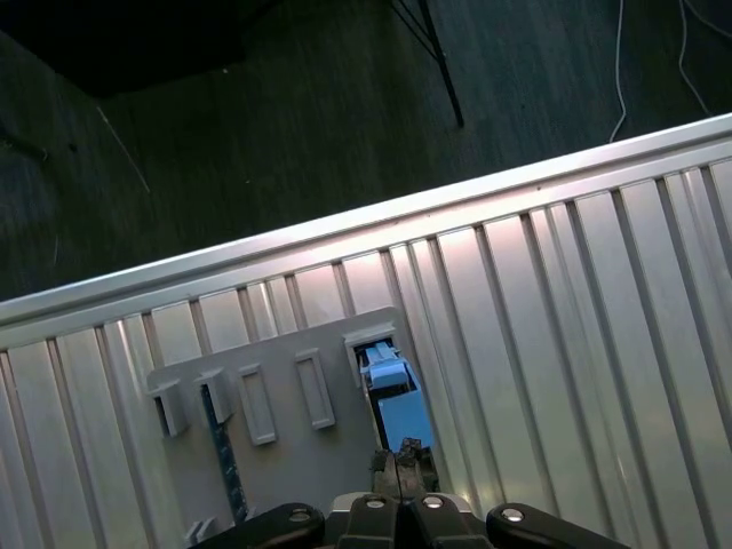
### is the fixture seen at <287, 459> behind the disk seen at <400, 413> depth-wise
yep

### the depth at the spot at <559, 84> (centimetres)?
122.4 centimetres from the camera.

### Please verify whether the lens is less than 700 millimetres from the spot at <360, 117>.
nope

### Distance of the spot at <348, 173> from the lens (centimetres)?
118.9 centimetres, roughly.

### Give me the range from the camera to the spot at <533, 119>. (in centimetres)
The depth is 121.4 centimetres.

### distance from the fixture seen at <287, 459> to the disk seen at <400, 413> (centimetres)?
Somewhere around 18.0 centimetres.

